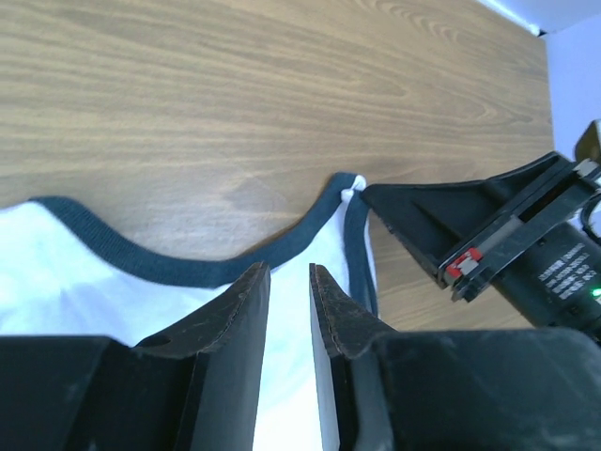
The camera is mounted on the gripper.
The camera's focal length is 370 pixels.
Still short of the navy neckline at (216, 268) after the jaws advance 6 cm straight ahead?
Nope.
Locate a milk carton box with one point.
There isn't a milk carton box in this view.
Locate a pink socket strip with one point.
I don't see the pink socket strip anywhere in the frame.
